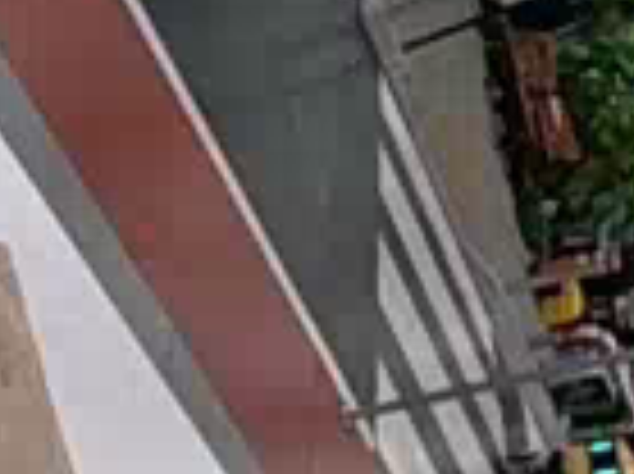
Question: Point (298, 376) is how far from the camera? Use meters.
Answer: 3.58 metres.

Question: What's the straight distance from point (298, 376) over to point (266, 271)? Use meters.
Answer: 0.39 metres.

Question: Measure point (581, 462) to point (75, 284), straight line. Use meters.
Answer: 5.94 metres.

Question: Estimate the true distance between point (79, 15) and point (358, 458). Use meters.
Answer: 2.04 metres.

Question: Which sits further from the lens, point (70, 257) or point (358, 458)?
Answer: Point (358, 458).

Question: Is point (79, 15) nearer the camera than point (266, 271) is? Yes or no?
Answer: Yes.

